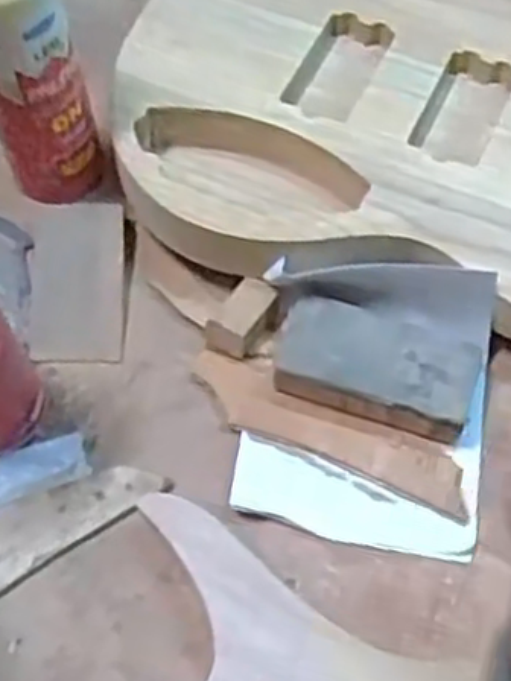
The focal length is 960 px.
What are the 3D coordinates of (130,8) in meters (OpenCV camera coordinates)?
(-0.098, -0.259, 0.765)

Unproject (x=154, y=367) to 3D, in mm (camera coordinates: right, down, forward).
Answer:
(-65, 17, 626)

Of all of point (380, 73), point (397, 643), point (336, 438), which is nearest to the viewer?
point (397, 643)

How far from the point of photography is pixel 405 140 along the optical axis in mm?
639

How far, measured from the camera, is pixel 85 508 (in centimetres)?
57.3

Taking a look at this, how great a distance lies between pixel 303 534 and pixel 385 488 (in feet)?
0.190

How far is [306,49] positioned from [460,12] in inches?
4.64

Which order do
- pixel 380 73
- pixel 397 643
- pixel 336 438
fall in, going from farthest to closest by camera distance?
1. pixel 380 73
2. pixel 336 438
3. pixel 397 643

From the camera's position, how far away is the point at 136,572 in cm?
55.9

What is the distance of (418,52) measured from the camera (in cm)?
68.5

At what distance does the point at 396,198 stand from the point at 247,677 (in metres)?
0.305

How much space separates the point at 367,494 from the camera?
1.890 ft

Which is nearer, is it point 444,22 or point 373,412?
point 373,412

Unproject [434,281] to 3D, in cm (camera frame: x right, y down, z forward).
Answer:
(11.3, -3.7, 60.3)

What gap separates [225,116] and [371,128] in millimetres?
98

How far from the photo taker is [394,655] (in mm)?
501

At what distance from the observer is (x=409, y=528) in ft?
1.854

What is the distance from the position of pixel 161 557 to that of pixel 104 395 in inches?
4.52

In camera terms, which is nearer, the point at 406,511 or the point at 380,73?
the point at 406,511

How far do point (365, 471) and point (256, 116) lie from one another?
0.249 metres

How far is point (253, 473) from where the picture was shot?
58.0cm

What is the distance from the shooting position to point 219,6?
0.702 metres
